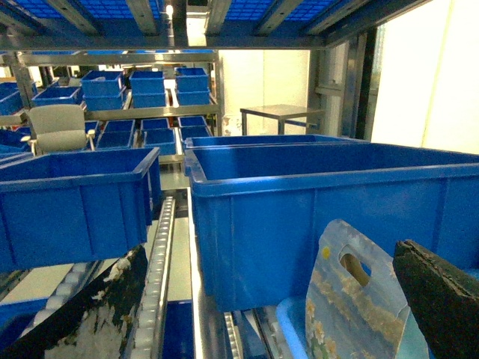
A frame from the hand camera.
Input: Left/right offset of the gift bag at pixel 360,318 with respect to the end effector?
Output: 8 centimetres to the right
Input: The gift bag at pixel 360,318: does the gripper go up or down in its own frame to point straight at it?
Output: down
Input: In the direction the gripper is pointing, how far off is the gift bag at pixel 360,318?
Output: 8 centimetres
